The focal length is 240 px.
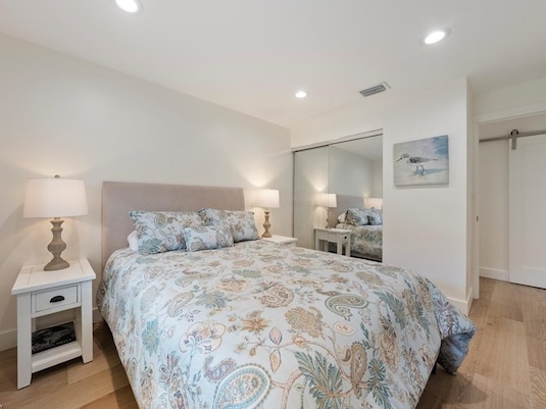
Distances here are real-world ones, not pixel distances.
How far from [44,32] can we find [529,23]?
3.46 meters

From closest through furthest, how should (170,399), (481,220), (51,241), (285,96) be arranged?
(170,399), (51,241), (285,96), (481,220)

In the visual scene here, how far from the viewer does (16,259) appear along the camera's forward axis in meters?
1.76

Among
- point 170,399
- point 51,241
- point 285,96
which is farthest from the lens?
point 285,96

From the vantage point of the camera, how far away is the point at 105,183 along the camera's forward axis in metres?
2.16

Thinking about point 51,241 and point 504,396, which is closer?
point 504,396

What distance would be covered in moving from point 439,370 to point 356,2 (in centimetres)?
247

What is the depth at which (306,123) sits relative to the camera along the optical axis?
378 cm

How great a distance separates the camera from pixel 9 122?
1.74m

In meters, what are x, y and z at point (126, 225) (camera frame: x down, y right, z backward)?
(0.20, -1.40, -2.24)

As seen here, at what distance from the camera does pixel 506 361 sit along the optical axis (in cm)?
184

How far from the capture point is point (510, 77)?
250 centimetres

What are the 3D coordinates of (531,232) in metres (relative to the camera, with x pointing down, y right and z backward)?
(0.37, 3.42, -3.47)

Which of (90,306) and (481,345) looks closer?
(90,306)

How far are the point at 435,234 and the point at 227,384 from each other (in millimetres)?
2656

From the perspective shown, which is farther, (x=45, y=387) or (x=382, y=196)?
(x=382, y=196)

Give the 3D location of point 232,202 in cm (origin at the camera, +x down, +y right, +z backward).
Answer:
(-3, -54, -310)

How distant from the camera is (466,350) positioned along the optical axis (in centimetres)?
161

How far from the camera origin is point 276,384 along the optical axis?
2.20 feet

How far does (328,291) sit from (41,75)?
2.69m

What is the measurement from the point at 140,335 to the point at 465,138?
10.2 feet

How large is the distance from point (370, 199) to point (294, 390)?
2.82 meters

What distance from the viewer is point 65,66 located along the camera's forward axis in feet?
6.52
